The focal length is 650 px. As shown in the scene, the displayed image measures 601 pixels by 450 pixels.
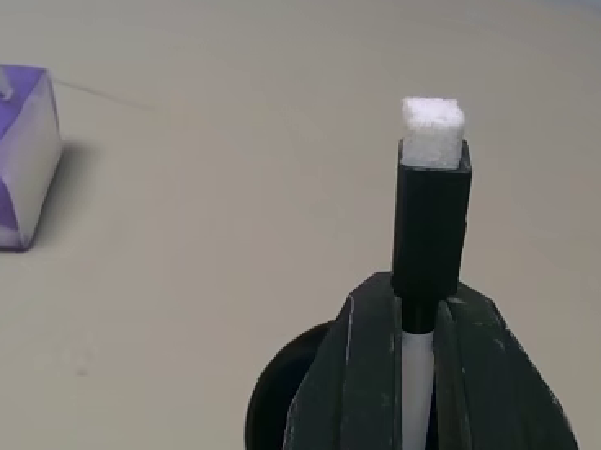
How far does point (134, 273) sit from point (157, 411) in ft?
0.30

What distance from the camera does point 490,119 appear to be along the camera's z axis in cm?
56.8

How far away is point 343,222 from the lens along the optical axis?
41.3cm

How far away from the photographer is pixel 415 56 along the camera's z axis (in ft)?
2.16

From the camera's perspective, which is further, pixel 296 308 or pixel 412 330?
pixel 296 308

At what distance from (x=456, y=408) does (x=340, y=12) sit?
69.1cm

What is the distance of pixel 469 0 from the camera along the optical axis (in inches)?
33.48

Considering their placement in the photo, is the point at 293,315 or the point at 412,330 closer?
the point at 412,330

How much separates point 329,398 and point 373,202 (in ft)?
1.14

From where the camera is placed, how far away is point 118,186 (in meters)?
0.41

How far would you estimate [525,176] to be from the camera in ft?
1.63

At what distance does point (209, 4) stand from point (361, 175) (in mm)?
321

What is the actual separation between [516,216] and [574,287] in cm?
7.5

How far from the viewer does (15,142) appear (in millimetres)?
341

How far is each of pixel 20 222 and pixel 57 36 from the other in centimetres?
28.0

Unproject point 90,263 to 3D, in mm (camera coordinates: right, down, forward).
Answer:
(-111, 21, 353)

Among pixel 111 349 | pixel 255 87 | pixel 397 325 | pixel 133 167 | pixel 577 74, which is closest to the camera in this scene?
pixel 397 325

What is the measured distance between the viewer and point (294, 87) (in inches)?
22.01

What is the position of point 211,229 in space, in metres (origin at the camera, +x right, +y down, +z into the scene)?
(-0.052, 0.002, 0.391)

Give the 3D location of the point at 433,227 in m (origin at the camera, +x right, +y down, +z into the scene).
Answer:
(0.024, 0.000, 0.112)

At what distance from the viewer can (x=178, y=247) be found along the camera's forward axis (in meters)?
0.37

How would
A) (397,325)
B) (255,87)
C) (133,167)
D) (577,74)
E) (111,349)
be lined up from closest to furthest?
(397,325) → (111,349) → (133,167) → (255,87) → (577,74)

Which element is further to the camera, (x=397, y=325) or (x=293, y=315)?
(x=293, y=315)
